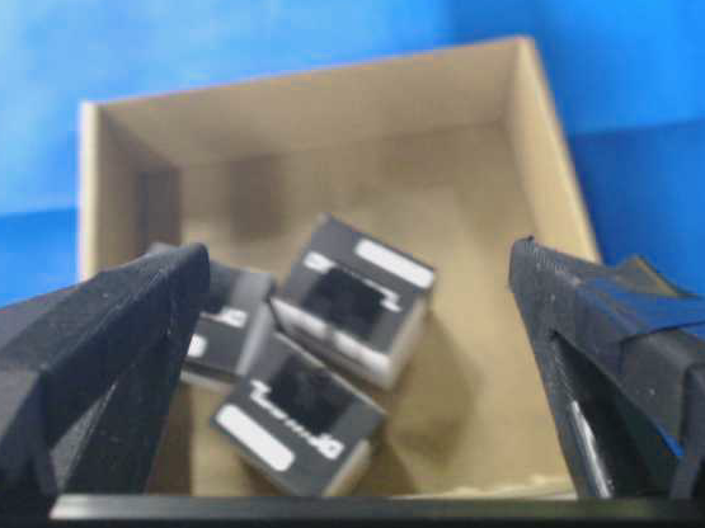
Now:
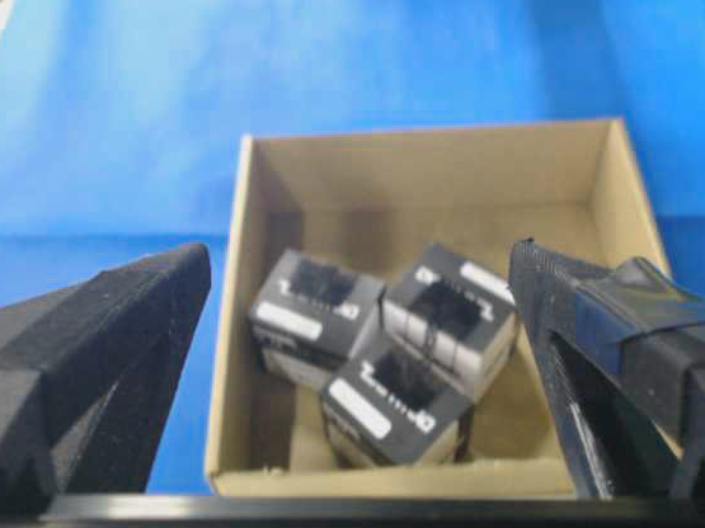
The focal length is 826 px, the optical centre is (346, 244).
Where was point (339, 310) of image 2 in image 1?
[222, 317]
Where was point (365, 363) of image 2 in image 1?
[257, 381]
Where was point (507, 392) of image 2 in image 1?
[422, 367]
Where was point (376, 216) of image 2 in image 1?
[262, 164]
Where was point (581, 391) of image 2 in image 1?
on the gripper
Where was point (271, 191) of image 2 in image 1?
[134, 152]
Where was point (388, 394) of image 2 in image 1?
[285, 417]
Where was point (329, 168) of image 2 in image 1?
[197, 123]
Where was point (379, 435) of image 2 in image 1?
[279, 468]
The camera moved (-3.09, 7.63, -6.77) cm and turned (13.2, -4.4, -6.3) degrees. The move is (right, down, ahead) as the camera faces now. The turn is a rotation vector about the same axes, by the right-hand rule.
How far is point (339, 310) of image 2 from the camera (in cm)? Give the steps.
In image 1: (222, 317)
Lens distortion: small
Corrected for the turn = (222, 317) rotated by (-13.2, 4.4, 6.3) degrees = (264, 503)
Shift in y = 503 − 310 = 193 px
Pixels from centre = 503 − 244 = 259 px
Depth = (focal length × move down − pixels from centre × move ahead) ÷ shift = (826 × 7.63 − 259 × (-6.77)) ÷ 193 = (6302.38 − (-1753.43)) ÷ 193 = 8055.81 ÷ 193 = 41.7 cm
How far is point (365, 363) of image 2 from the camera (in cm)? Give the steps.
In image 1: (257, 381)
Lens distortion: small
Corrected for the turn = (257, 381) rotated by (-13.2, 4.4, 6.3) degrees = (291, 578)
Shift in y = 578 − 363 = 215 px
Pixels from centre = 578 − 244 = 334 px
Depth = (focal length × move down − pixels from centre × move ahead) ÷ shift = (826 × 7.63 − 334 × (-6.77)) ÷ 215 = (6302.38 − (-2261.18)) ÷ 215 = 8563.56 ÷ 215 = 39.8 cm
